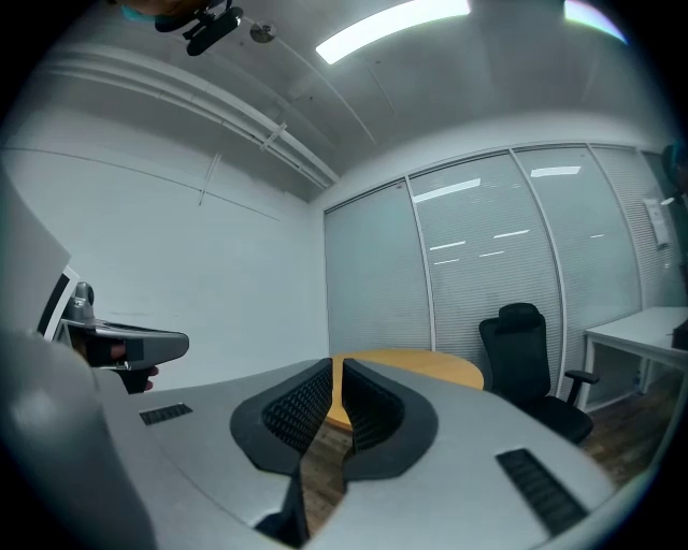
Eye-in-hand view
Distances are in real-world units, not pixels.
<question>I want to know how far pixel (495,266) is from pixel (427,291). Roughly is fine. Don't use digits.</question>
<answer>fifty-six centimetres</answer>
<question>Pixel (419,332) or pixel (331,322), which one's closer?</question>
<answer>pixel (419,332)</answer>
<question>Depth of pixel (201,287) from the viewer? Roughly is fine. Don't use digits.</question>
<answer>ninety-three centimetres</answer>
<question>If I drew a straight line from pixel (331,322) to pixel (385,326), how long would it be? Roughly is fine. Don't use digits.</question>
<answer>fifty-seven centimetres</answer>
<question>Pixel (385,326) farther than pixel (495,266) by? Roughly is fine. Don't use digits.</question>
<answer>forty-one centimetres</answer>
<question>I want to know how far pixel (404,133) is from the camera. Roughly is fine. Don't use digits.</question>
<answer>one hundred forty-one centimetres</answer>
